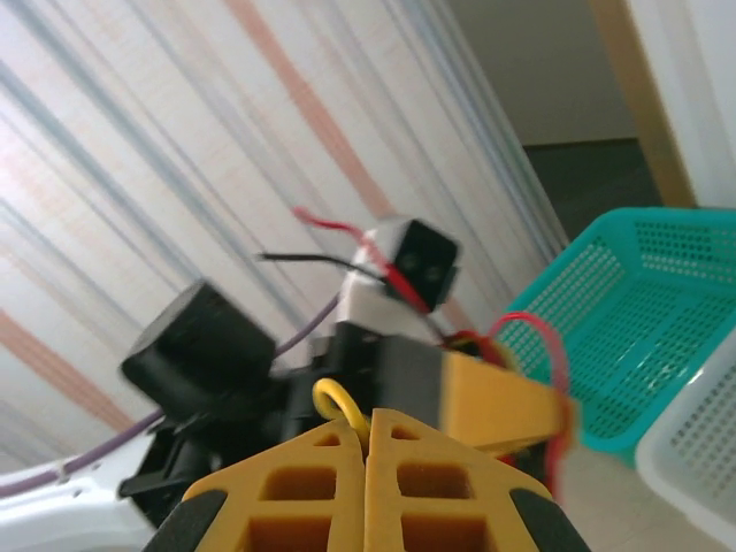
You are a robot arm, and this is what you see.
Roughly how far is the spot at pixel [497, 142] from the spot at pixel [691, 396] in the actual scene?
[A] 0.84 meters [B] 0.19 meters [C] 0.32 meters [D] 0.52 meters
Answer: D
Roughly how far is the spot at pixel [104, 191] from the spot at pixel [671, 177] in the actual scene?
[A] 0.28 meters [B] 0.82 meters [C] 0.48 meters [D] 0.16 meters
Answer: B
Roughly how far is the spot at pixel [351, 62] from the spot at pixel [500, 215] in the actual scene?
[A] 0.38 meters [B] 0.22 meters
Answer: A
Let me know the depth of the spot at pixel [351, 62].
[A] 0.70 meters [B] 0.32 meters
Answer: A
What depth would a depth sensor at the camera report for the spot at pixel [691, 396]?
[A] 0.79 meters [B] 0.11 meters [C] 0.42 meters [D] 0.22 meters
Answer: C
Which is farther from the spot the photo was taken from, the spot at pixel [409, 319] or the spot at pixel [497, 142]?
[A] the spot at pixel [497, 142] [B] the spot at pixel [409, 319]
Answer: A
